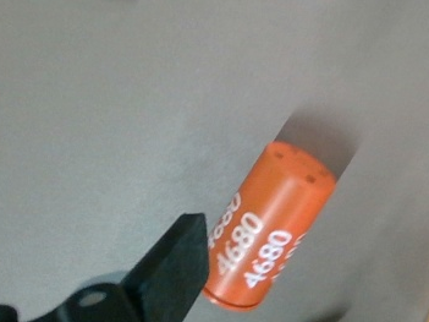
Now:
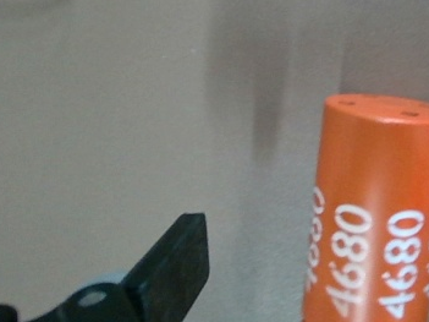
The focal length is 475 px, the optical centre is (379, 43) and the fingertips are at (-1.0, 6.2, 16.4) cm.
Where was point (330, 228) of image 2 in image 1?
[236, 222]
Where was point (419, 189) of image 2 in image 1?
[296, 221]
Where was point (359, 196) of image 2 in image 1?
[261, 212]
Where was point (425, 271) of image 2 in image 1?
[278, 267]
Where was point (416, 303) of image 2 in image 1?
[264, 282]
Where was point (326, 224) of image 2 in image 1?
[235, 218]
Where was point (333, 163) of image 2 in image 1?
[254, 184]
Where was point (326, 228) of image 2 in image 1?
[234, 220]
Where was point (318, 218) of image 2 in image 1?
[231, 212]
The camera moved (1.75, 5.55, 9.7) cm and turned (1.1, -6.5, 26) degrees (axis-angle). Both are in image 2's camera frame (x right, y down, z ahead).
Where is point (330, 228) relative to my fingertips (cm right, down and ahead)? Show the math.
Same point in image 1: (236, 222)
Lens distortion: small
Without the rotation = (236, 222) rotated by (-1.1, 6.5, -26) degrees = (383, 261)
Disparity in x = 383 - 330 = 53 px
Pixels from centre = 383 - 379 = 4 px
Depth = (focal length · move right - pixels from centre · move ahead) / disparity = (475 · 1.75 - 4 · 9.7) / 53 = (831.25 - 38.8) / 53 = 792.45 / 53 = 15.0 cm
Right of the camera = (x - centre x) · depth / focal length = (330 - 379) · 15.0 / 475 = -1.5 cm
Down from the camera = (y - centre y) · depth / focal length = (228 - 43) · 15.0 / 475 = 5.8 cm
From the fingertips = (right, down, depth) - fingertips = (-1.5, 5.8, 15.0) - (-1.0, 6.2, 16.4) = (-0.5, -0.4, -1.4) cm
Would closing now pinch that exact spot? yes
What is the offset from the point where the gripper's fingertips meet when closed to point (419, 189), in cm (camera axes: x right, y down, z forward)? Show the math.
Same point in image 1: (296, 221)
Lens distortion: small
Without the rotation = (296, 221) rotated by (-1.1, 6.5, -26) degrees = (437, 237)
Disparity in y = 237 - 189 = 48 px
Pixels from centre = 237 - 43 = 194 px
Depth = (focal length · move down - pixels from centre · move ahead) / disparity = (475 · 5.55 - 194 · 9.7) / 48 = (2636.25 - 1881.8) / 48 = 754.45 / 48 = 15.7 cm
Right of the camera = (x - centre x) · depth / focal length = (419 - 379) · 15.7 / 475 = 1.3 cm
Down from the camera = (y - centre y) · depth / focal length = (189 - 43) · 15.7 / 475 = 4.8 cm
From the fingertips = (right, down, depth) - fingertips = (1.3, 4.8, 15.7) - (-1.0, 6.2, 16.4) = (2.3, -1.4, -0.7) cm
Would closing now pinch that exact spot? maybe
